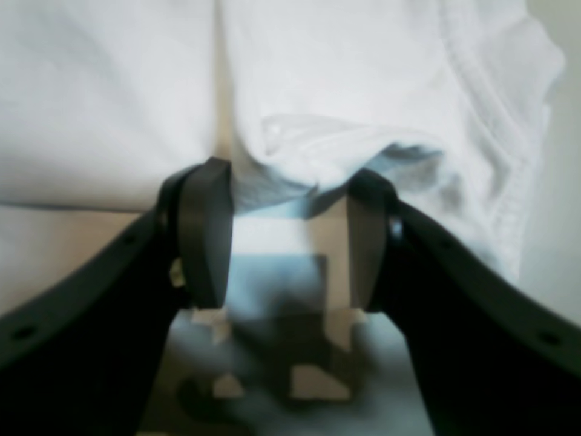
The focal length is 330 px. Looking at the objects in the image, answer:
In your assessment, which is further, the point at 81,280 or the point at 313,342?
the point at 313,342

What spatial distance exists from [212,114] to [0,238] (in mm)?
77

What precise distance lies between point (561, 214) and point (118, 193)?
0.489ft

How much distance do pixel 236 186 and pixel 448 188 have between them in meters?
0.067

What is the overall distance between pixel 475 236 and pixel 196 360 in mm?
103

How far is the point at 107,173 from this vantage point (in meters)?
0.099

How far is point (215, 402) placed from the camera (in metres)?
0.118

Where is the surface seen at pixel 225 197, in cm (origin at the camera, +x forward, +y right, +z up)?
(9.7, -1.9, 0.6)

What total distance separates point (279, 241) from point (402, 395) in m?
0.073

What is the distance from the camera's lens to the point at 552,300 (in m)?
0.120

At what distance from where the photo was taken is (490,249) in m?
0.105

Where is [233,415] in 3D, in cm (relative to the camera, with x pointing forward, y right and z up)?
(11.9, -2.1, -7.1)

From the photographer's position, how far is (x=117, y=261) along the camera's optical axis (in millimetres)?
72

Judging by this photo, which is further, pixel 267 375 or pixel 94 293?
pixel 267 375

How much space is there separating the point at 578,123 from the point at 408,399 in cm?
11.3

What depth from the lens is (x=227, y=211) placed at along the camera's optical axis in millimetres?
99

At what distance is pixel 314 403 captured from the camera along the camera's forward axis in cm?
11.9

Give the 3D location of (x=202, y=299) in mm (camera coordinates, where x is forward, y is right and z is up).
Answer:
(86, -23, -21)

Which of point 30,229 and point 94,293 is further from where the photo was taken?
point 30,229

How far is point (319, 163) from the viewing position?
9.5cm

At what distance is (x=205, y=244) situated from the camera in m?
0.081
